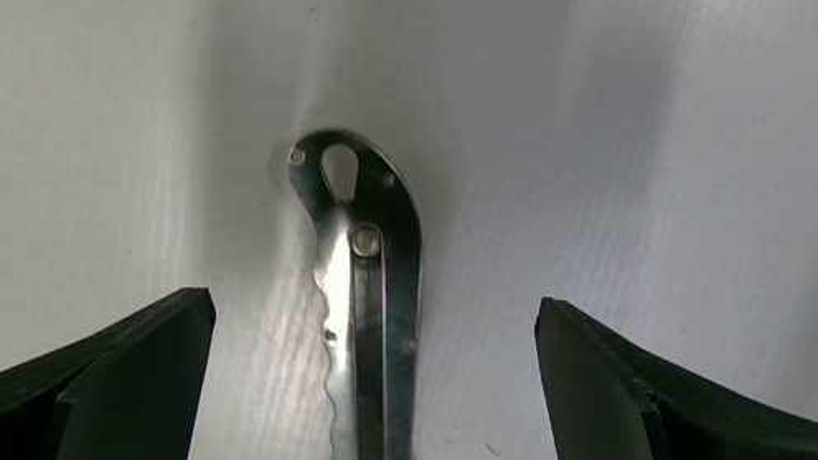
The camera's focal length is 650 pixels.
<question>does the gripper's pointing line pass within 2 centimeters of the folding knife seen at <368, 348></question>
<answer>No</answer>
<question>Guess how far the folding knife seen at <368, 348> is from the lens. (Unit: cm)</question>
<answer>19.7 centimeters</answer>
